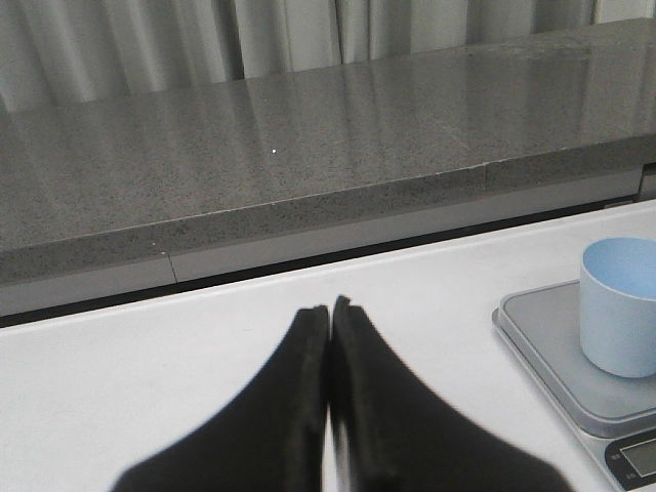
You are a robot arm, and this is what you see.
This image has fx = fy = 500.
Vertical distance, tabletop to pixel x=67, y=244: 0.09 meters
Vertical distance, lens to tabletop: 0.34 meters
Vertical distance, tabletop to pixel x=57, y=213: 0.09 meters
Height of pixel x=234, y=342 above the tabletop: 0.00 meters
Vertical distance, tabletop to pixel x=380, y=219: 0.05 meters
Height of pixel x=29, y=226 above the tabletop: 0.09 meters
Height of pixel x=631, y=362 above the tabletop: 0.06 meters
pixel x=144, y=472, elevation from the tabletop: 0.29 meters
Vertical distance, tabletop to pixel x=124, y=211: 0.09 meters
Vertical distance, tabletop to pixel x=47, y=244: 0.09 meters
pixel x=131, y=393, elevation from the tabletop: 0.00 meters
